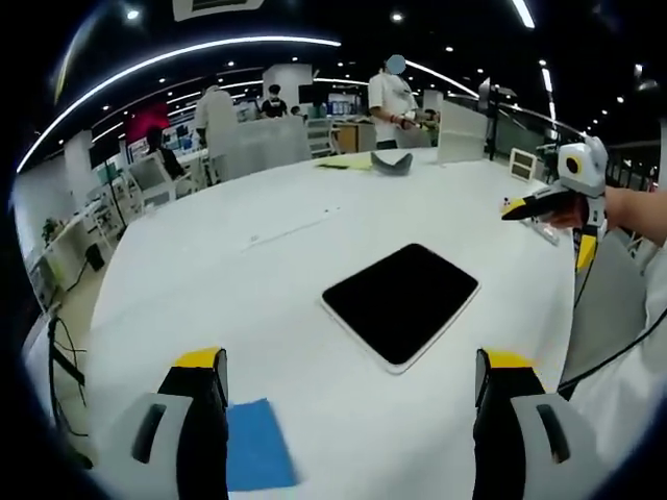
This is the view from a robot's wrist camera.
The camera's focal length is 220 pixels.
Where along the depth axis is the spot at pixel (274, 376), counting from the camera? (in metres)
About 0.222 metres
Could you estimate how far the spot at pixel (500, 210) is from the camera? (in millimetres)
About 589 millimetres
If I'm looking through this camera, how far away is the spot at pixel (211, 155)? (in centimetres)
About 175.0 centimetres
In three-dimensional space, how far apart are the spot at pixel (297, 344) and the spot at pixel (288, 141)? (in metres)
About 1.050 metres
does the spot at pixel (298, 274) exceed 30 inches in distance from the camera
No
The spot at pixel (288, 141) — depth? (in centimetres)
About 100.4 centimetres
